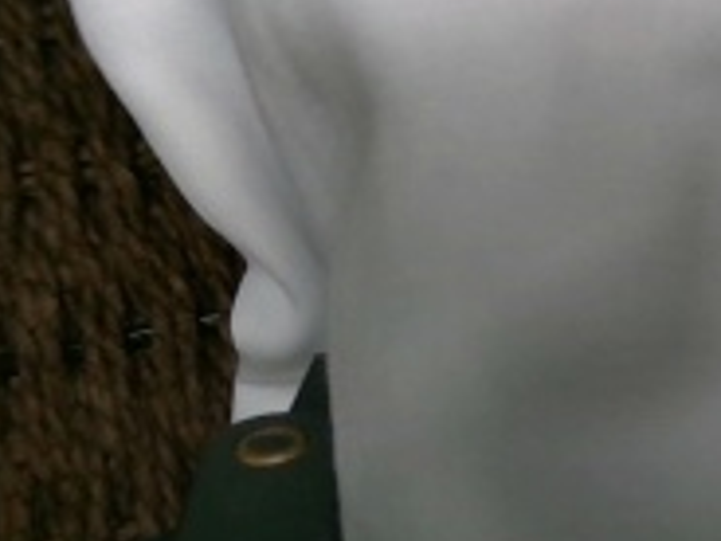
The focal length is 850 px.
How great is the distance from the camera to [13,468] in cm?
13.3

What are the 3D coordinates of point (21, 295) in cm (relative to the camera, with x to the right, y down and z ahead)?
(-5.0, 0.4, 13.7)

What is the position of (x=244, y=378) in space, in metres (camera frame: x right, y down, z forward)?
(-0.015, 0.015, 0.122)

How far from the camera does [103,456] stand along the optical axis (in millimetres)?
131

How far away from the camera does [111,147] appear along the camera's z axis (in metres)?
0.138

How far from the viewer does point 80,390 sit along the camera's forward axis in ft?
0.438

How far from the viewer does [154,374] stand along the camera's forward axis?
0.433ft

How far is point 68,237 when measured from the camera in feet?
0.450

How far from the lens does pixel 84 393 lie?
13.3 centimetres

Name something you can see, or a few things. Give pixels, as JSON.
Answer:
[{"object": "white garment", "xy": [648, 268]}]

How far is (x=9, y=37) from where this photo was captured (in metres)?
0.144
